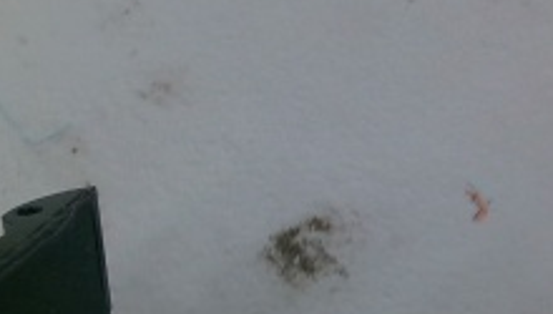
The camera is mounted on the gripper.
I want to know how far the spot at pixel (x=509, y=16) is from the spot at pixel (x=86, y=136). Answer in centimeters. 16.6
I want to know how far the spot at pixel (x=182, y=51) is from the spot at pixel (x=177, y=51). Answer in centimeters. 0.2
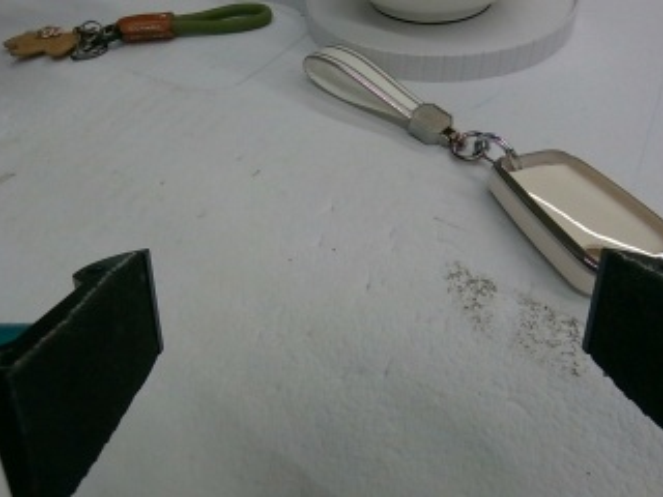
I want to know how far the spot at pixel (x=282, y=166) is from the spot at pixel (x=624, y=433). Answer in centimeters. 16.2
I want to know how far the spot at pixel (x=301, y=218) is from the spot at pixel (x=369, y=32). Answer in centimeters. 13.7
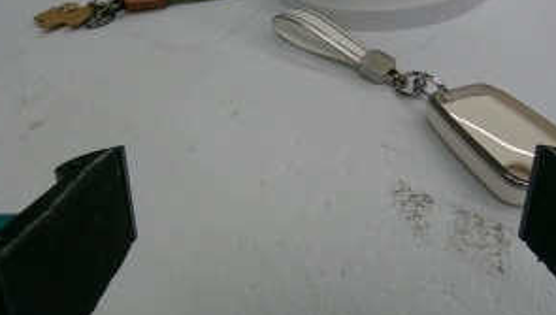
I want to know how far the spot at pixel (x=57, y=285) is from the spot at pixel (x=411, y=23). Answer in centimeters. 25.1
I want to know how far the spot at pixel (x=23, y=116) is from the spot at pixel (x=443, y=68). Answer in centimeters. 26.0
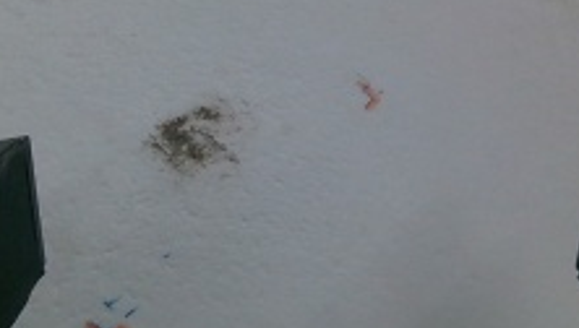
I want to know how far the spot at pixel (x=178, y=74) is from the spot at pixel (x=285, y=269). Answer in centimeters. 6.6
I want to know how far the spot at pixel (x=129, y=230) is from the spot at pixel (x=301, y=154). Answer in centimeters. 5.1
